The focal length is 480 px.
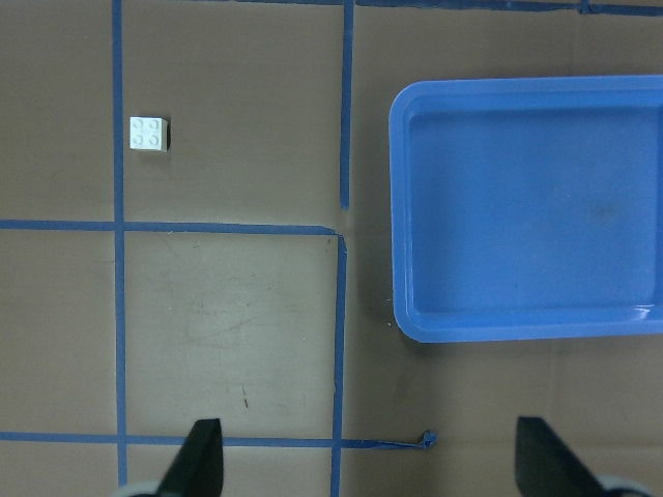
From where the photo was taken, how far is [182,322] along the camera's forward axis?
528 mm

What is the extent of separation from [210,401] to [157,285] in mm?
142

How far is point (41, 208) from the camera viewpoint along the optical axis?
1.691ft

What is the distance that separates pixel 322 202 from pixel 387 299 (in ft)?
0.420

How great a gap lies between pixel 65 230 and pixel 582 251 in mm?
560

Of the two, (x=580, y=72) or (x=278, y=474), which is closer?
(x=580, y=72)

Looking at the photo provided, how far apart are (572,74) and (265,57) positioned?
32.4cm

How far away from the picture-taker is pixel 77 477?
542 millimetres

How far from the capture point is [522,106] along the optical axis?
0.504m

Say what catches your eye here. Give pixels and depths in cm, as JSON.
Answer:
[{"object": "block", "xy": [150, 134], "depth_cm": 49.6}]

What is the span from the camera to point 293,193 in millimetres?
517

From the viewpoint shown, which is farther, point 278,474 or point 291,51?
point 278,474

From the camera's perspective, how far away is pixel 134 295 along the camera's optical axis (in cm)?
52.5

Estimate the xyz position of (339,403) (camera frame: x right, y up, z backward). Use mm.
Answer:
(6, -171, -537)

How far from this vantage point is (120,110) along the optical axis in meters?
0.508

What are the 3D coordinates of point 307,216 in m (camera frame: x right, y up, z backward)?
(-0.029, 0.036, -0.519)

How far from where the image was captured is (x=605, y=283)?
0.526 meters
